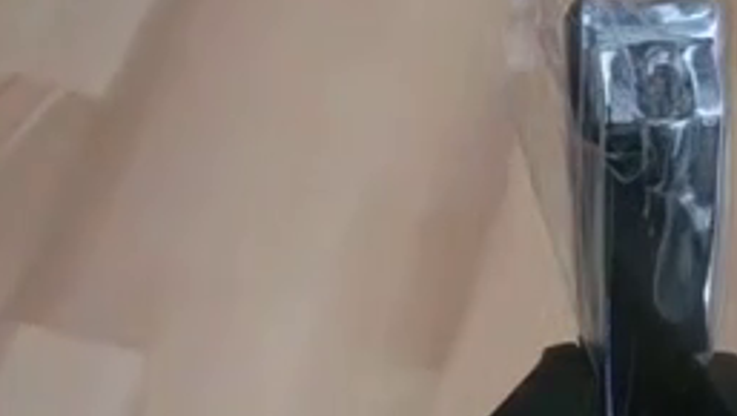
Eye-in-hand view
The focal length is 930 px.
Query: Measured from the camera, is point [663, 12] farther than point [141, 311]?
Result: No.
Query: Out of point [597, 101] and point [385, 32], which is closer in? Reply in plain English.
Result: Point [597, 101] is the nearer one.
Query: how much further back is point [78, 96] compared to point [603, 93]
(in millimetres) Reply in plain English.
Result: 253 mm behind.
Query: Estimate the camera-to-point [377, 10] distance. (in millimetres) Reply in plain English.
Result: Roughly 353 mm from the viewpoint.
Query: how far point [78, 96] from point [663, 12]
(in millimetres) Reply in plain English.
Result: I get 285 mm.
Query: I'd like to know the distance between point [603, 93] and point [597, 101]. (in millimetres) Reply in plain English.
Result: About 1 mm apart.
